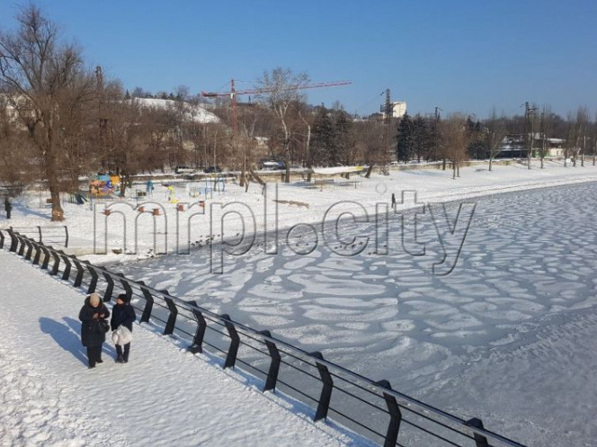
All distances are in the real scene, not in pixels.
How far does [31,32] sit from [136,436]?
29097 mm

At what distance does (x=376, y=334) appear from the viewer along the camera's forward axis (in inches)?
460

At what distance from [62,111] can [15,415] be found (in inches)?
1077

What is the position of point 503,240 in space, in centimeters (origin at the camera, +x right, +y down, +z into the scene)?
(951, 79, 2415)

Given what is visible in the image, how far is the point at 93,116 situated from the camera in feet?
124

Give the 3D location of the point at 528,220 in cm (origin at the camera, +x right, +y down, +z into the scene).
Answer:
(1367, -16, 3109)

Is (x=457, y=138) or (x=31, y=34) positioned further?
(x=457, y=138)

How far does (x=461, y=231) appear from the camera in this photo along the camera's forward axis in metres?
27.4

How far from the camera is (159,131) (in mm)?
72732

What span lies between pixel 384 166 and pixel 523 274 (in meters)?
54.2

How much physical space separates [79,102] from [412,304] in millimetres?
25759

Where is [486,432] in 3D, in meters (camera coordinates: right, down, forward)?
(1.91, 2.12, 5.28)

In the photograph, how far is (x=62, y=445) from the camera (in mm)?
6189

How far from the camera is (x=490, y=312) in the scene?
13233 millimetres

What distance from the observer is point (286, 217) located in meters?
34.4

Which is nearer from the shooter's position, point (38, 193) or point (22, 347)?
point (22, 347)

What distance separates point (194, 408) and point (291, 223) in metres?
25.4

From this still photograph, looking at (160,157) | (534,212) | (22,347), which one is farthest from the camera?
(160,157)

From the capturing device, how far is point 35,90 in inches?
1152

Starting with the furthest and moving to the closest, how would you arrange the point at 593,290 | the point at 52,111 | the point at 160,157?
the point at 160,157, the point at 52,111, the point at 593,290

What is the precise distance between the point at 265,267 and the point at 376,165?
5510 cm

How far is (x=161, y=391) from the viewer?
7.79 m

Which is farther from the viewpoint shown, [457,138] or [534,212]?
[457,138]
